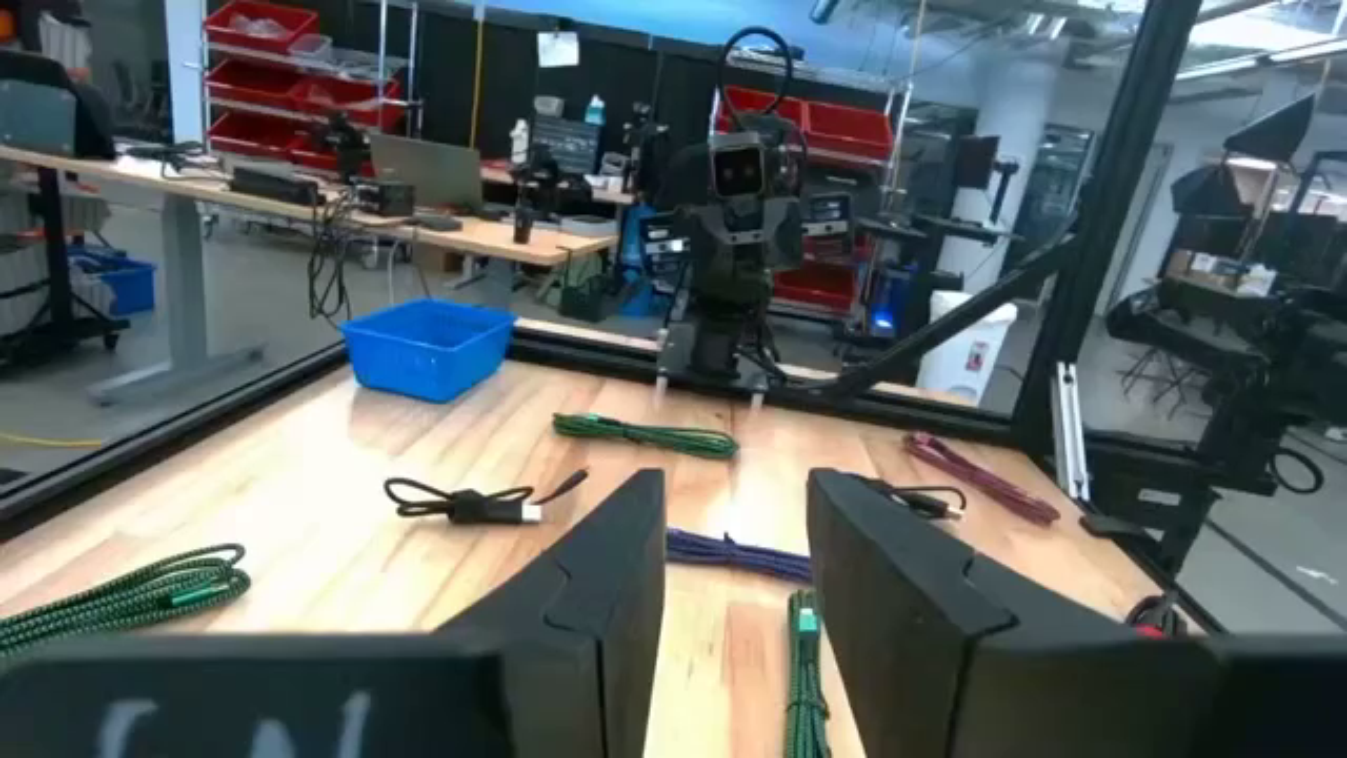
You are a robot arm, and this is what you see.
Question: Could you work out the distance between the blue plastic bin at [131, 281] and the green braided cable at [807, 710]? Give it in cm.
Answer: 351.5

